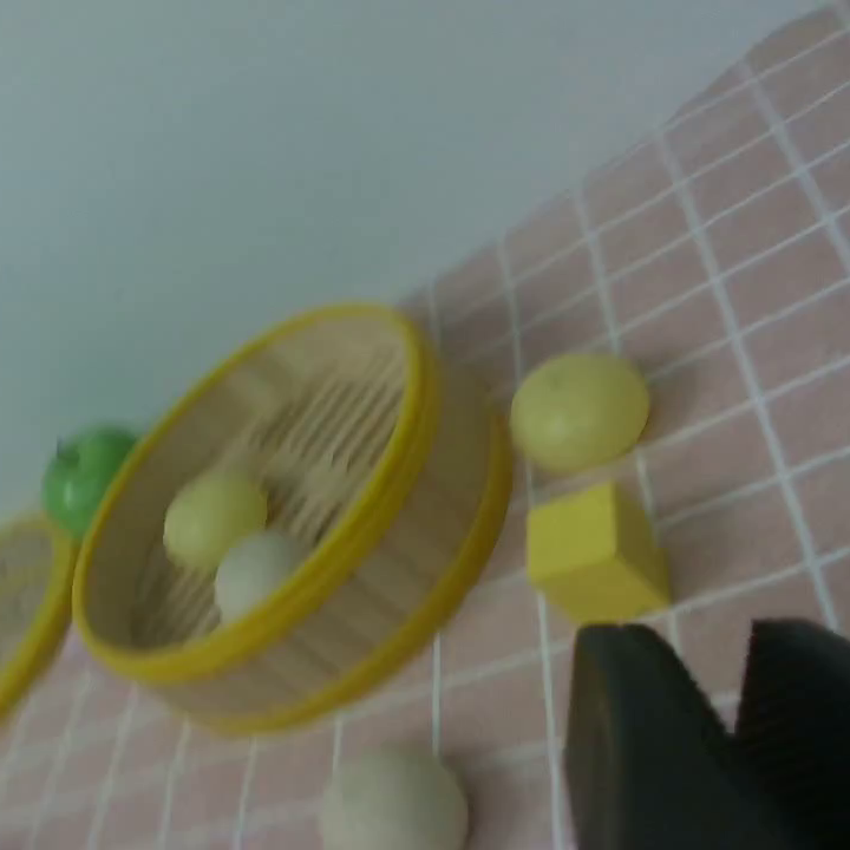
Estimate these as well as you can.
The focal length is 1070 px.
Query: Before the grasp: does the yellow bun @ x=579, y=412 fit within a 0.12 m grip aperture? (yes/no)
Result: yes
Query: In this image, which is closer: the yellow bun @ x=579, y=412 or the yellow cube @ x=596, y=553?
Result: the yellow cube
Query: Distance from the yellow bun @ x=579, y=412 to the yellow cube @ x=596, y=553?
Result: approx. 0.079 m
